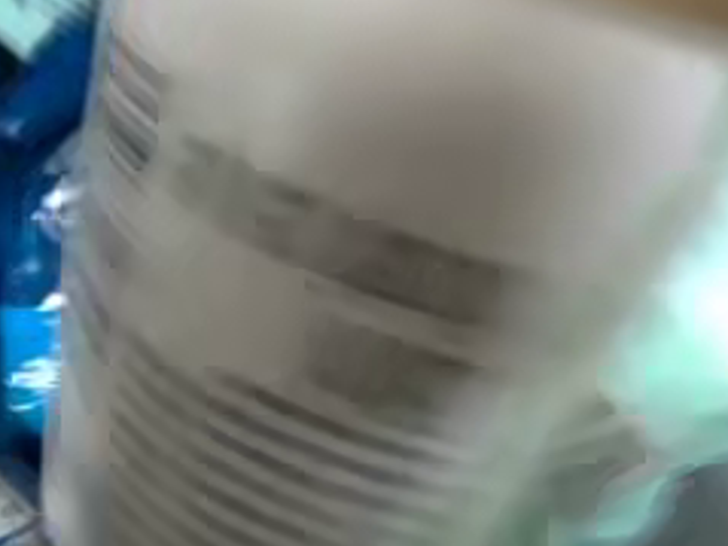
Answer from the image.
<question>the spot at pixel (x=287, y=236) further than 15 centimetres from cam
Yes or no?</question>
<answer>No.</answer>
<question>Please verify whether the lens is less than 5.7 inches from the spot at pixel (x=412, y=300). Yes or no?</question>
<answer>Yes.</answer>
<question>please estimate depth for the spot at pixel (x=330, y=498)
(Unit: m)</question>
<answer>Depth: 0.073 metres.</answer>
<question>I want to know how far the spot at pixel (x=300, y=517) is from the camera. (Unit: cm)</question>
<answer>Somewhere near 7.3 centimetres.</answer>
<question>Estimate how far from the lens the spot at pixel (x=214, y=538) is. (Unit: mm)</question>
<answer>73 millimetres, roughly.</answer>
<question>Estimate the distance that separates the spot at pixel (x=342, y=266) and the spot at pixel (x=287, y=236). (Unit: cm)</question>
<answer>0.4 centimetres or so.</answer>
